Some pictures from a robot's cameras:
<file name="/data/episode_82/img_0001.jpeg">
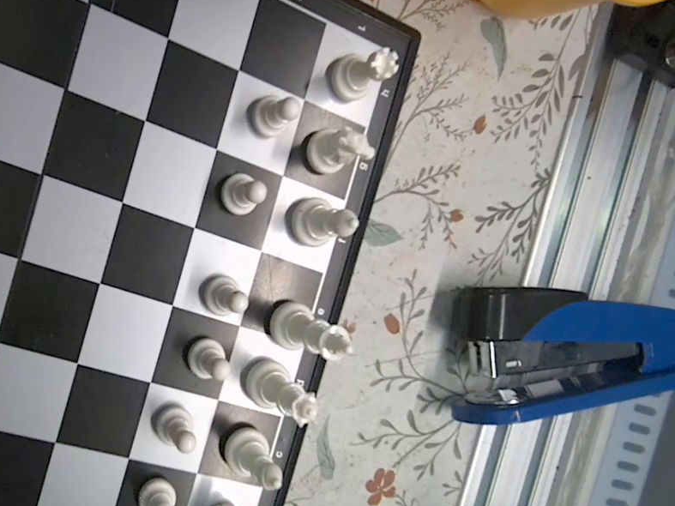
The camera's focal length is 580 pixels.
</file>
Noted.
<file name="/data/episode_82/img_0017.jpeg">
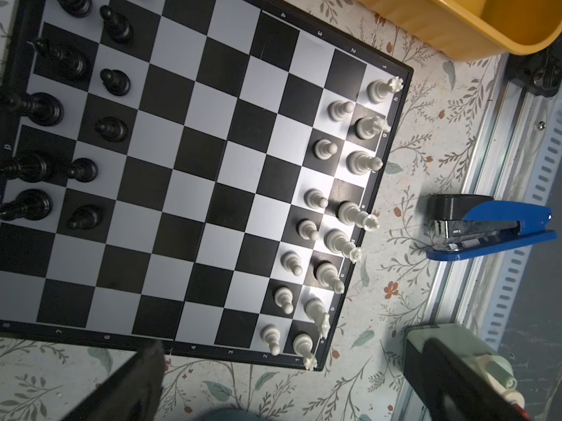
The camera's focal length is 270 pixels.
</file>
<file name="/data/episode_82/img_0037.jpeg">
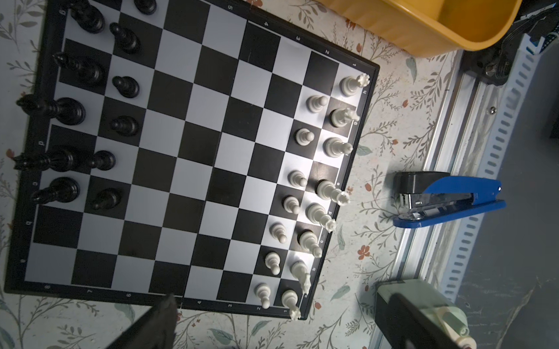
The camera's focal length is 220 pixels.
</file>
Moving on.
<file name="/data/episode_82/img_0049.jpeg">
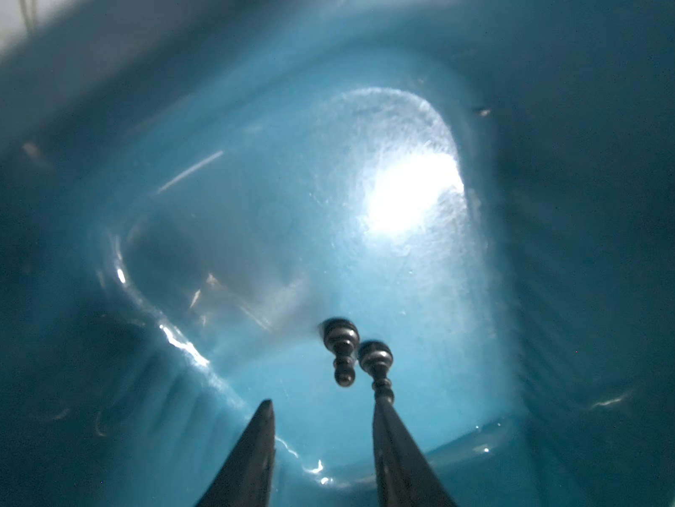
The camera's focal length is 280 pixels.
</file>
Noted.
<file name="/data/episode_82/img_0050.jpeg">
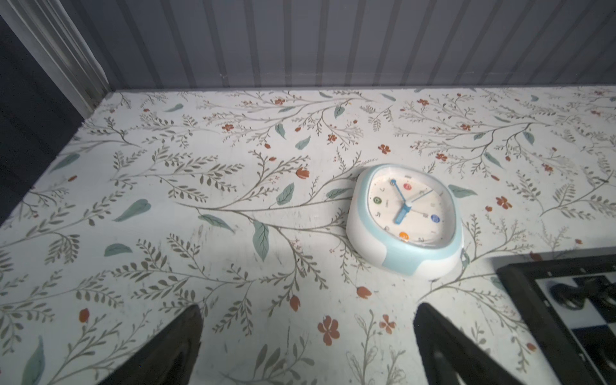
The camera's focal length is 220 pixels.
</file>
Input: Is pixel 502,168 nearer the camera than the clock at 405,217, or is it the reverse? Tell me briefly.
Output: Going with the clock at 405,217.
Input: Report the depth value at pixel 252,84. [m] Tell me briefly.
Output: Looks like 0.396 m.
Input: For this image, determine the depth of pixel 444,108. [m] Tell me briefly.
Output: It's 0.351 m away.
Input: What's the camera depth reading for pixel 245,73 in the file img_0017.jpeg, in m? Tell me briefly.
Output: That's 0.208 m.
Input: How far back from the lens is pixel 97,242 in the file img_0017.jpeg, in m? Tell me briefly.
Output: Roughly 0.206 m.
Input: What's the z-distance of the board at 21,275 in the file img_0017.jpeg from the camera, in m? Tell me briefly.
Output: Somewhere near 0.200 m.
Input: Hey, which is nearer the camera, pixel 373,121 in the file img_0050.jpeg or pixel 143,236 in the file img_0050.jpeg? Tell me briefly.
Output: Pixel 143,236 in the file img_0050.jpeg is nearer.
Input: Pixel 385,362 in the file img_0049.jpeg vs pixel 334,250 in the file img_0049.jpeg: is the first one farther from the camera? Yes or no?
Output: yes
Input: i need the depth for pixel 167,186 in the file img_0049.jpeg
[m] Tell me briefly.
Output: It's roughly 0.089 m from the lens.
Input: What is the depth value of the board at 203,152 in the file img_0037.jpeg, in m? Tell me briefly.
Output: The camera is 0.209 m from the board at 203,152 in the file img_0037.jpeg.
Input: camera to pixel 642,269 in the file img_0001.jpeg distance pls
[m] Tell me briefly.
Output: 0.390 m, roughly.
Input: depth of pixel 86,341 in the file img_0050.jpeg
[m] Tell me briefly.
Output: About 0.150 m from the camera.
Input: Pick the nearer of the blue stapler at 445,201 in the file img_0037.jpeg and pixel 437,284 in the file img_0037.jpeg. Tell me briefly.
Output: That's the blue stapler at 445,201 in the file img_0037.jpeg.
